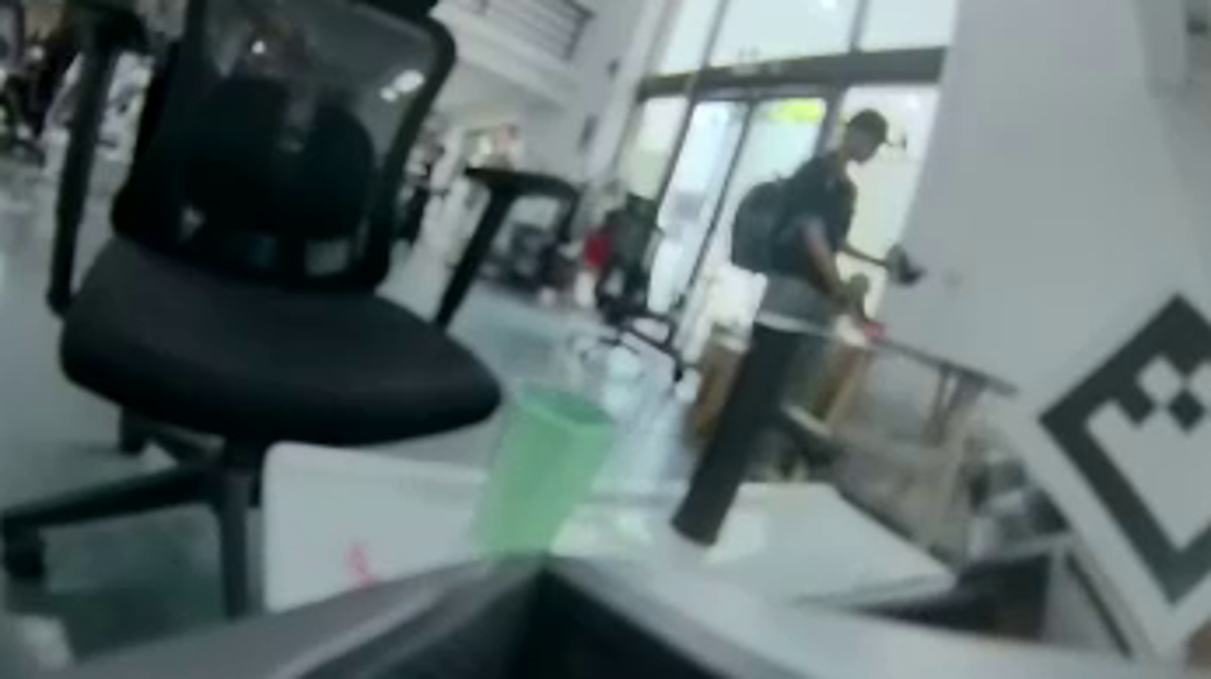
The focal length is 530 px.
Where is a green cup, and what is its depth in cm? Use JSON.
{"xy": [554, 439], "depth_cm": 25.9}
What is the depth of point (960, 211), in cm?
228.8
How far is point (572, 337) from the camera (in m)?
4.014
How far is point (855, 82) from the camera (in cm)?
317.4
